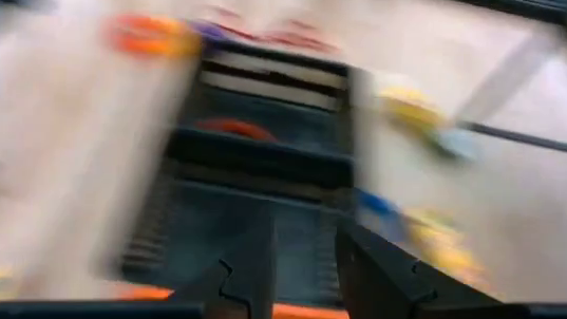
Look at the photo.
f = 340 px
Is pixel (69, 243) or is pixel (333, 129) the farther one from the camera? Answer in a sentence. Pixel (333, 129) is more distant.
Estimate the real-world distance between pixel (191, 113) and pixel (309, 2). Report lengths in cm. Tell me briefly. Approximately 28.2 cm.
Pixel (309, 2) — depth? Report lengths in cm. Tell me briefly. Roughly 47.4 cm from the viewpoint.
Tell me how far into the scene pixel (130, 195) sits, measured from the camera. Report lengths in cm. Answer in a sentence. Its depth is about 26.8 cm.
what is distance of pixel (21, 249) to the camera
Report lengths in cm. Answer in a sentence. It's about 23.0 cm away.
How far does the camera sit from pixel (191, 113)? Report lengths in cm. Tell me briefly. Close to 28.5 cm.
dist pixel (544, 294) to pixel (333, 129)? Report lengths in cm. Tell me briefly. Straight line: 22.3 cm.
